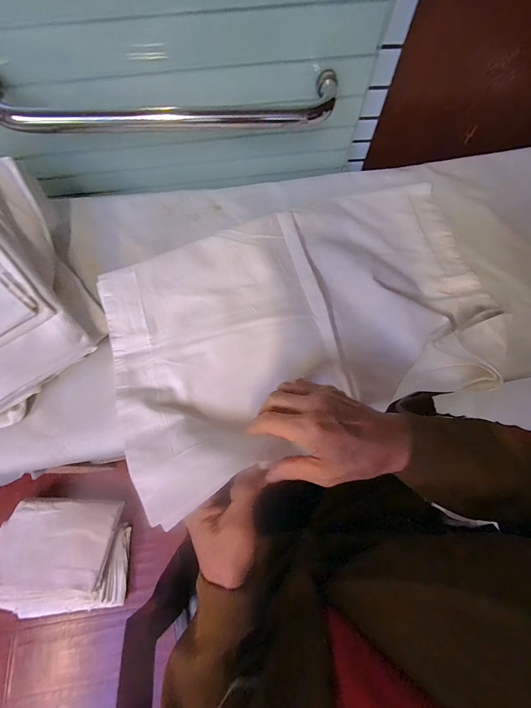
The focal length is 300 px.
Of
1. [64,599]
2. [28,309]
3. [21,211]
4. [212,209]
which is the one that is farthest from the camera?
[64,599]

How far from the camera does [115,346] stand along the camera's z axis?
355mm

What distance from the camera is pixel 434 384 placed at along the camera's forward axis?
0.339m

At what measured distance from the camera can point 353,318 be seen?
1.305 ft

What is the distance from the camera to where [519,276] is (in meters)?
0.435

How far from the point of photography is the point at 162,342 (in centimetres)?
36.6

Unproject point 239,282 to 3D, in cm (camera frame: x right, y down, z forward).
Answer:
(-3.5, -9.7, 40.4)

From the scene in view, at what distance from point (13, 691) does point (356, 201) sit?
1.345 m

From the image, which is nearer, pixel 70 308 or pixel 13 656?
pixel 70 308

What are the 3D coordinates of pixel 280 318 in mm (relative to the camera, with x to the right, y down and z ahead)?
(20, -47, 398)

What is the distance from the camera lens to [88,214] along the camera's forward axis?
43.5cm

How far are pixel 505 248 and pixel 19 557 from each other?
1231 mm

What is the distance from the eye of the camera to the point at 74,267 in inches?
15.68

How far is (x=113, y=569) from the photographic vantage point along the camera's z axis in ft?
2.642

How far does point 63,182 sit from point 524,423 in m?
1.066

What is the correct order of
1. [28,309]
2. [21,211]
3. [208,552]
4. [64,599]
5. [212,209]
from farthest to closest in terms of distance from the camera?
[64,599] > [212,209] > [21,211] > [28,309] > [208,552]

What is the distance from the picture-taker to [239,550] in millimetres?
251

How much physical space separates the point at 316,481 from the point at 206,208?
41.6cm

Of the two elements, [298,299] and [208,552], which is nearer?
[208,552]

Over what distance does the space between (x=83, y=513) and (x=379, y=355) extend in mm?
970

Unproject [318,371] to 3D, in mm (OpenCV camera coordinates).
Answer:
(67, 22, 376)

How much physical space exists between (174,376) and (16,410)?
6.48 inches

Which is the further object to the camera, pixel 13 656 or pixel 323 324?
pixel 13 656
